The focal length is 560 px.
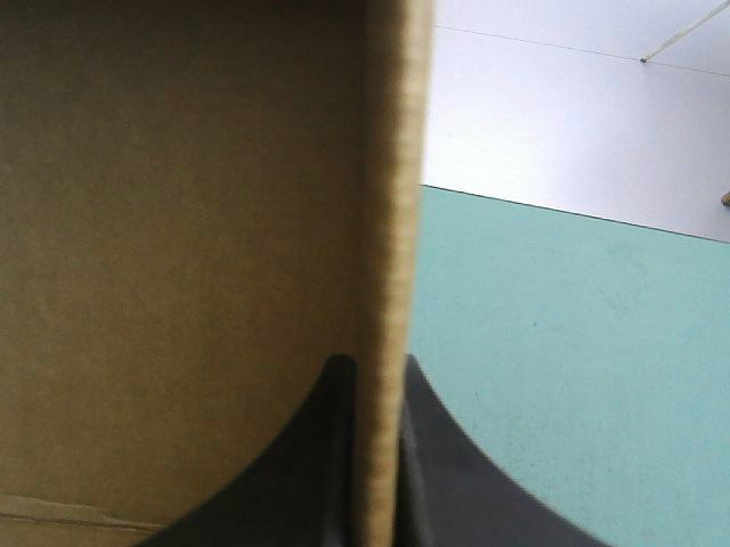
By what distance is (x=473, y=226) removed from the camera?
556 mm

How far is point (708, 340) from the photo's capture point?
1.646 feet

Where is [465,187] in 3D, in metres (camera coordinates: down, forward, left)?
(-0.068, 0.643, -0.117)

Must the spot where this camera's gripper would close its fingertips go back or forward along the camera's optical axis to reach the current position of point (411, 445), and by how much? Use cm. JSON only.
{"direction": "back", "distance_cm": 3.8}

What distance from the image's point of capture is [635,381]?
473 millimetres

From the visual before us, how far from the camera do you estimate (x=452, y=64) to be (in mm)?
778

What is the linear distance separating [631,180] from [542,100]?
0.158 meters

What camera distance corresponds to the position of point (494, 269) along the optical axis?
0.524 m

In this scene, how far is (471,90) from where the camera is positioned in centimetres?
74.9

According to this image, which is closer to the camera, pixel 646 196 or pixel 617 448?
pixel 617 448

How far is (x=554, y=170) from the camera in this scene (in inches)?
26.61

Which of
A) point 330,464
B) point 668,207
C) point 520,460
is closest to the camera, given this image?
point 330,464

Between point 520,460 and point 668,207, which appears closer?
point 520,460

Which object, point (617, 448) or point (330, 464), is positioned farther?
point (617, 448)

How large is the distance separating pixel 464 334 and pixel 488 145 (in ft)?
0.964

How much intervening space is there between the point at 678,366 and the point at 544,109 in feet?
1.254

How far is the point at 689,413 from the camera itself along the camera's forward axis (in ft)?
1.510

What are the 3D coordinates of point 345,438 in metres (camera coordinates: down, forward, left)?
(0.029, 0.087, 0.003)

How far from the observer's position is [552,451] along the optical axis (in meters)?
0.433

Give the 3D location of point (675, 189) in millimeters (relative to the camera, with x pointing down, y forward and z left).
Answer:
(-69, 683, -375)

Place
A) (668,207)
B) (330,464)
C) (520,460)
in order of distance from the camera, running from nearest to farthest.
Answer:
1. (330,464)
2. (520,460)
3. (668,207)

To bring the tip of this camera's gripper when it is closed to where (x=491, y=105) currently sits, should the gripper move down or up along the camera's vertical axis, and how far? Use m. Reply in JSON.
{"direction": "up", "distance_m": 0.216}

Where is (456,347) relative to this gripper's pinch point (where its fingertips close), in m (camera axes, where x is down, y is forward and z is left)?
(0.052, 0.353, -0.077)

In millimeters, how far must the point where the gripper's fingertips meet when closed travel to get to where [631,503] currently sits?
384

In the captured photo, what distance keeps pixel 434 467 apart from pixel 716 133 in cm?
83.2

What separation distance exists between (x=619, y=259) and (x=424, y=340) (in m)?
0.219

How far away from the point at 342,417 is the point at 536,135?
0.678 metres
